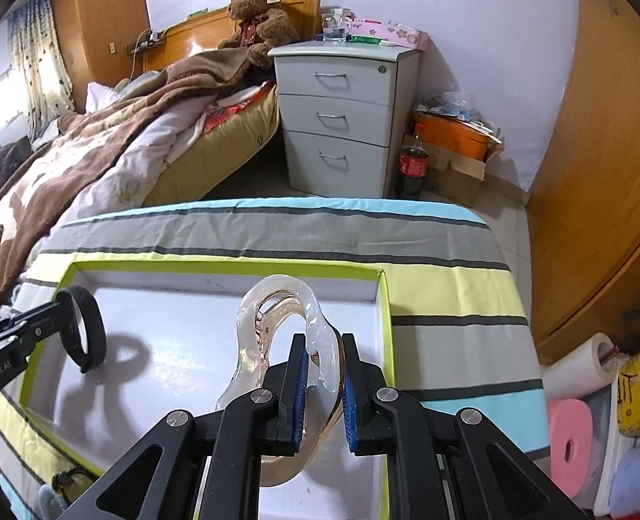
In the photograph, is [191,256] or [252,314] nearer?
[252,314]

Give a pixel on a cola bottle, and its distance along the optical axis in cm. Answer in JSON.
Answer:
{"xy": [414, 163], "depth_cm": 85.7}

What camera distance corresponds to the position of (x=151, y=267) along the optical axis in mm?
177

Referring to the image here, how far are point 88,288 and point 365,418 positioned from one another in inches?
10.63

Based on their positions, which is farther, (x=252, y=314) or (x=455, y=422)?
(x=252, y=314)

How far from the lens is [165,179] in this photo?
23.42 inches

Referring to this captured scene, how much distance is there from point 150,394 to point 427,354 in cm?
18.4

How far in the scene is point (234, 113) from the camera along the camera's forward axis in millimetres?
740

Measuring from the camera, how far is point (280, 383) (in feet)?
0.279

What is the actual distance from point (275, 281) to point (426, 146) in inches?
37.24

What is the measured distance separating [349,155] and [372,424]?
2.920 ft

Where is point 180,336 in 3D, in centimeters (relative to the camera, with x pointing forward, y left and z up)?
(16.7, 9.7, -5.2)

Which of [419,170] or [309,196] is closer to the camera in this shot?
[419,170]

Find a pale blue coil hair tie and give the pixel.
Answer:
[49,498]

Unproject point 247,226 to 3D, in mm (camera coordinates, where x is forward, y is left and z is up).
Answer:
(235, 64, 30)

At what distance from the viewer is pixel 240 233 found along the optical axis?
230 millimetres

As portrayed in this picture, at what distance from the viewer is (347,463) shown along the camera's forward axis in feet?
0.384

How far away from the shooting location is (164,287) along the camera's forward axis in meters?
0.190

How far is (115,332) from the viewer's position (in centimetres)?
16.7
